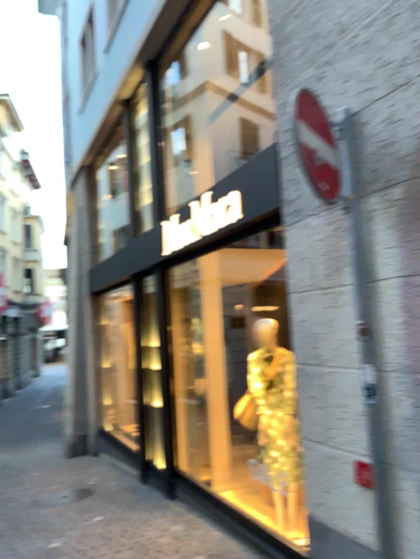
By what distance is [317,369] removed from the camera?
269cm

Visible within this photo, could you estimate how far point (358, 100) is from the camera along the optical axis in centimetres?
237

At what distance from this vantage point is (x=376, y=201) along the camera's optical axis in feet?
7.48

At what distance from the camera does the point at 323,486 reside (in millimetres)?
2652

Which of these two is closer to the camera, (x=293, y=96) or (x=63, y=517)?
(x=293, y=96)

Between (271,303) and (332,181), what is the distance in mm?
2225

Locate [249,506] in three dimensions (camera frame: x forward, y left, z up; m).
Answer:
(4.16, -0.36, -2.06)

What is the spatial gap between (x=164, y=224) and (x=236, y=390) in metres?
1.85

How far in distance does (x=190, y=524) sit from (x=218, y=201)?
9.39 feet

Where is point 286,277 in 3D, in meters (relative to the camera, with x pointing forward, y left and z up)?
(2.95, -0.49, -0.02)

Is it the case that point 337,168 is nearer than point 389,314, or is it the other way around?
point 389,314

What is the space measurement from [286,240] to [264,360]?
1807 millimetres

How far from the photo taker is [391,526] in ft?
7.29

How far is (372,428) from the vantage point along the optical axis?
2.29m

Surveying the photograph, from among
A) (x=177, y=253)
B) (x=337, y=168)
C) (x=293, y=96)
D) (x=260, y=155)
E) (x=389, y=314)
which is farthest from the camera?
(x=177, y=253)

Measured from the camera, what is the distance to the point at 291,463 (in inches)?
115

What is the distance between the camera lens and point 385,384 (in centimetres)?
223

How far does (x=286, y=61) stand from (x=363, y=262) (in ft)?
4.68

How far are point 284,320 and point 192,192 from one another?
1.60m

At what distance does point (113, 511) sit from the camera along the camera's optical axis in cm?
464

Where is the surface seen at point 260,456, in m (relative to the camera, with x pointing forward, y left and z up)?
(4.25, -0.46, -1.65)

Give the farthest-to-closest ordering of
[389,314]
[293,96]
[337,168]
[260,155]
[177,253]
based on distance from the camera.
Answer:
[177,253] → [260,155] → [293,96] → [337,168] → [389,314]

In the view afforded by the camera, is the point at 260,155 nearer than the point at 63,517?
Yes
